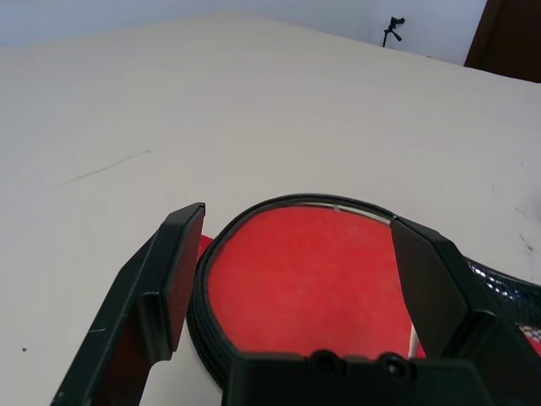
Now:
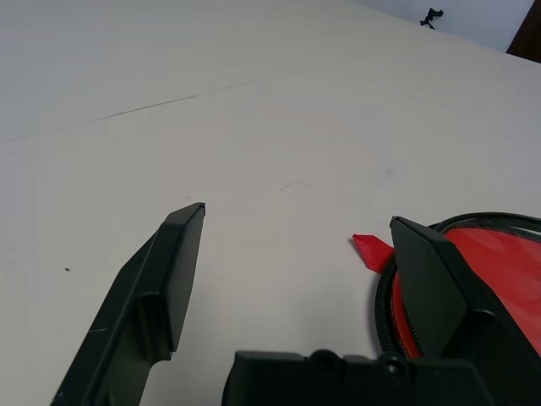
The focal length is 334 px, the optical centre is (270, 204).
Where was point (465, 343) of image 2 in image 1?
on the gripper
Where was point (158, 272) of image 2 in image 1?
on the gripper
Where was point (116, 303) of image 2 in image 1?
on the gripper
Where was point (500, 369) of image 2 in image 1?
on the gripper
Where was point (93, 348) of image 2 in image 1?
on the gripper
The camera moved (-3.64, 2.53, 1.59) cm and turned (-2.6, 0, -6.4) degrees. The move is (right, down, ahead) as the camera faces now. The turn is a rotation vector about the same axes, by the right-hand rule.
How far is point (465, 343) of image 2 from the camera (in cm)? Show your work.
Match in image 1: it moves with the camera, so can't triangulate
Depth ~ 8.2 cm
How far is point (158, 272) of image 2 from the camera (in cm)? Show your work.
Match in image 1: it moves with the camera, so can't triangulate
Depth ~ 8.2 cm
